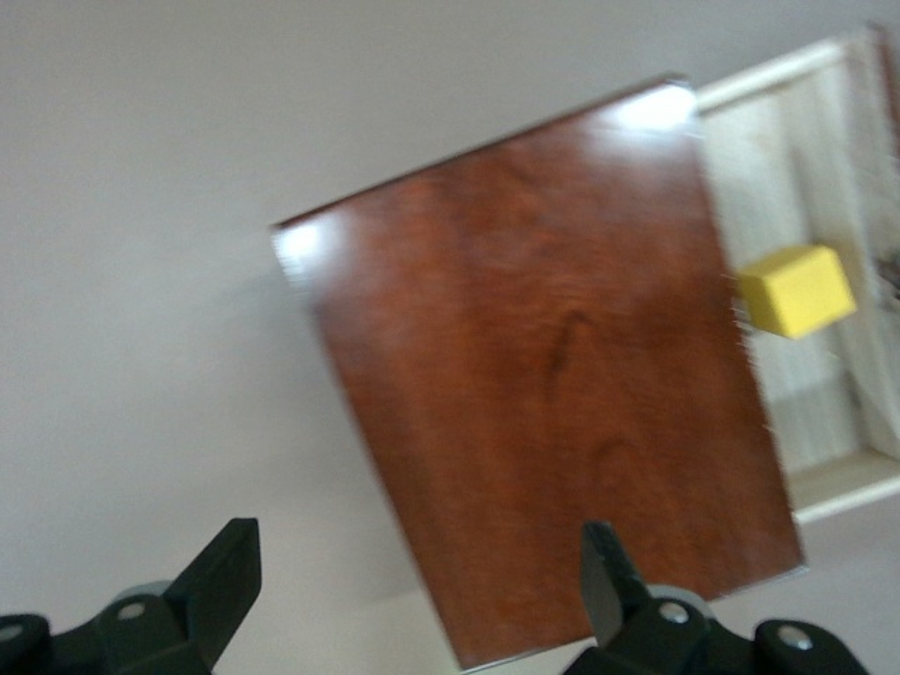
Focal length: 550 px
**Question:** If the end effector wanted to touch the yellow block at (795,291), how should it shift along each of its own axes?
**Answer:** Right 0.248 meters, up 0.079 meters, forward 0.222 meters

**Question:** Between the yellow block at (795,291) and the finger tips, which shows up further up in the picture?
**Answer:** The yellow block at (795,291)

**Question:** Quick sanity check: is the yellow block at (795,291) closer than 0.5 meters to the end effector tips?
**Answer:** Yes

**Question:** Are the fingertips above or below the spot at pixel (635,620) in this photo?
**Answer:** Above

